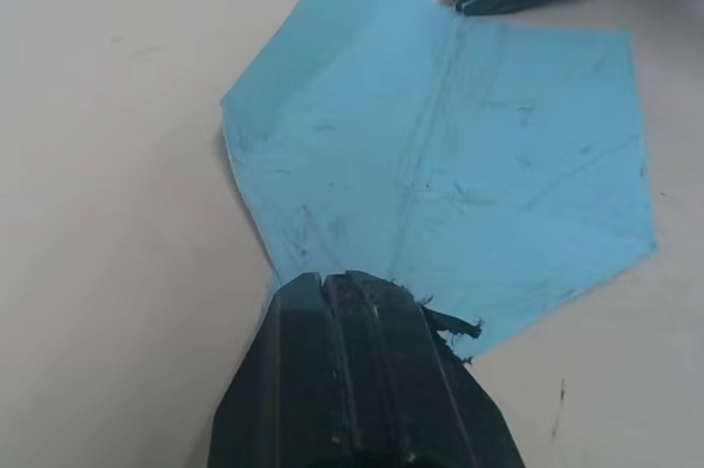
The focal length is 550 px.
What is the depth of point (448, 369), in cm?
6.7
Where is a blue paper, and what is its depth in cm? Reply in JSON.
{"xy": [428, 149], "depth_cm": 11.5}
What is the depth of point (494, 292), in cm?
10.0
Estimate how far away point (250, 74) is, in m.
0.12
